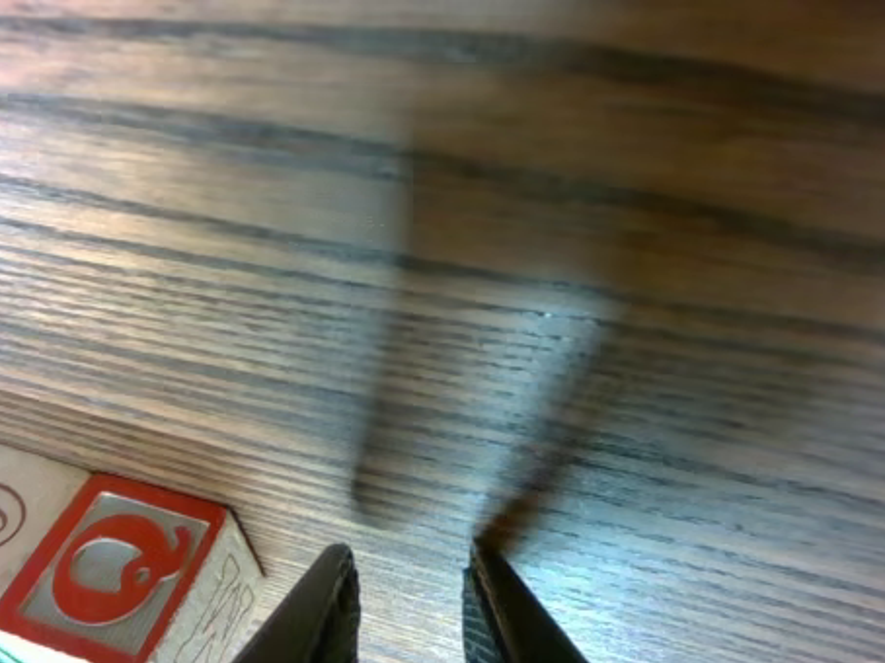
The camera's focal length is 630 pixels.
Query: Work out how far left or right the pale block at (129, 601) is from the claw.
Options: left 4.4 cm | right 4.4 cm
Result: left 4.4 cm
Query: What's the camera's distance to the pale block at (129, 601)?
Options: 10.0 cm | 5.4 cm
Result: 10.0 cm
